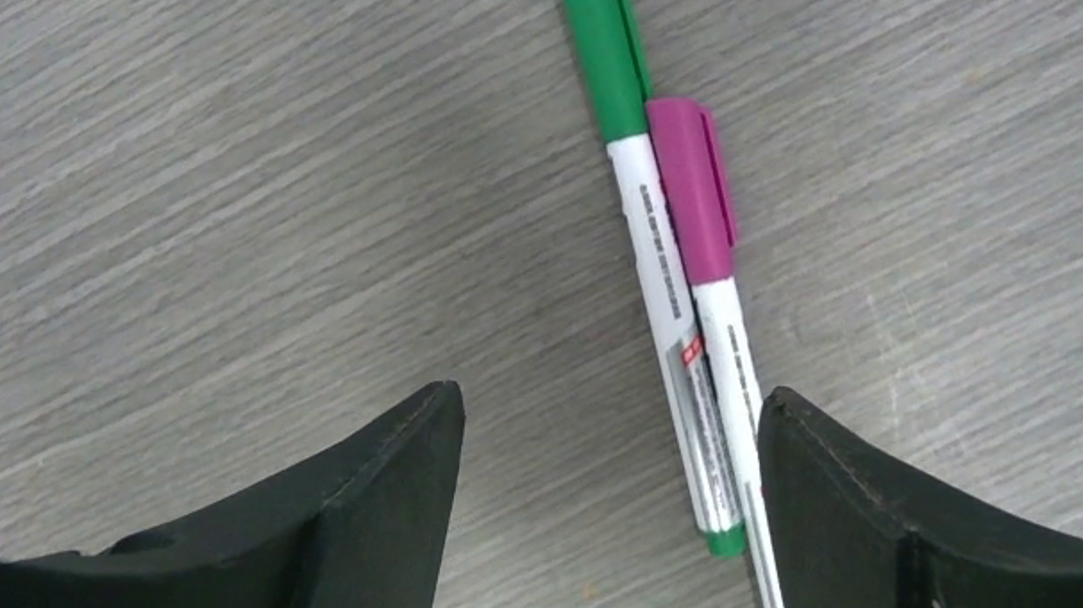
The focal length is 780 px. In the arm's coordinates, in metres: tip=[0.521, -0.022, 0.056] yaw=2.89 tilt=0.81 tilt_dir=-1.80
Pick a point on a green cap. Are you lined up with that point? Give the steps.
Green cap: pixel (599, 13)
Going straight down, the gripper lands at: (610, 374)
Gap right in the picture ≈ -0.001 m
Gap up in the picture ≈ 0.080 m
Picture right, in the arm's axes = (cos(yaw), sin(yaw)) = (cos(2.89), sin(2.89)) = (-0.969, 0.249)
Picture up, in the arm's axes = (-sin(yaw), cos(yaw)) = (-0.249, -0.969)
Move = gap right * picture right + gap up * picture up = -0.001 * (-0.969, 0.249) + 0.080 * (-0.249, -0.969) = (-0.019, -0.078) m
Goal = tip + move = (0.521, -0.022) + (-0.019, -0.078) = (0.502, -0.100) m
Distance to move = sqrt((-0.019)^2 + (-0.078)^2) = 0.080 m
Lined up (within 0.02 m)? 0.080 >= 0.02, so no
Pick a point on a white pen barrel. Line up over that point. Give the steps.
White pen barrel: pixel (715, 297)
Going straight down, the gripper lands at: (610, 374)
Gap right in the picture ≈ 0.024 m
Gap up in the picture ≈ 0.019 m
Picture right, in the arm's axes = (cos(yaw), sin(yaw)) = (cos(2.89), sin(2.89)) = (-0.969, 0.249)
Picture up, in the arm's axes = (-sin(yaw), cos(yaw)) = (-0.249, -0.969)
Move = gap right * picture right + gap up * picture up = 0.024 * (-0.969, 0.249) + 0.019 * (-0.249, -0.969) = (-0.028, -0.012) m
Goal = tip + move = (0.521, -0.022) + (-0.028, -0.012) = (0.493, -0.034) m
Distance to move = sqrt((-0.028)^2 + (-0.012)^2) = 0.030 m
Lined up before the move (within 0.02 m)? 0.030 >= 0.02, so no
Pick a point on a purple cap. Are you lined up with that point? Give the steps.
Purple cap: pixel (683, 138)
Going straight down, the gripper lands at: (610, 374)
Gap right in the picture ≈ 0.017 m
Gap up in the picture ≈ 0.053 m
Picture right, in the arm's axes = (cos(yaw), sin(yaw)) = (cos(2.89), sin(2.89)) = (-0.969, 0.249)
Picture up, in the arm's axes = (-sin(yaw), cos(yaw)) = (-0.249, -0.969)
Move = gap right * picture right + gap up * picture up = 0.017 * (-0.969, 0.249) + 0.053 * (-0.249, -0.969) = (-0.030, -0.047) m
Goal = tip + move = (0.521, -0.022) + (-0.030, -0.047) = (0.491, -0.069) m
Distance to move = sqrt((-0.030)^2 + (-0.047)^2) = 0.056 m
Lined up (within 0.02 m)? 0.056 >= 0.02, so no
